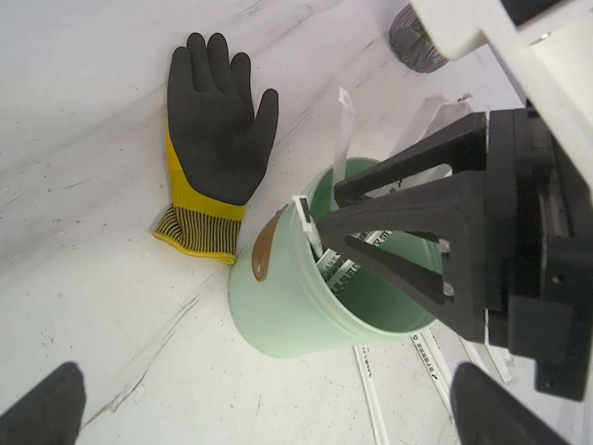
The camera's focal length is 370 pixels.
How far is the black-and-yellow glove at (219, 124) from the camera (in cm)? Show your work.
Physical size ≈ 22.3 cm
Edges: (208, 257), (227, 47)
Size in pixels = √((227 − 208)² + (257 − 47)²) = 211 px
Depth = focal length × physical size / size in pixels = 370 × 22.3 / 211 = 39.1 cm
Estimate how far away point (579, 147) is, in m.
0.108
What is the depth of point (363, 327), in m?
0.194
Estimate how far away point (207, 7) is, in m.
0.464
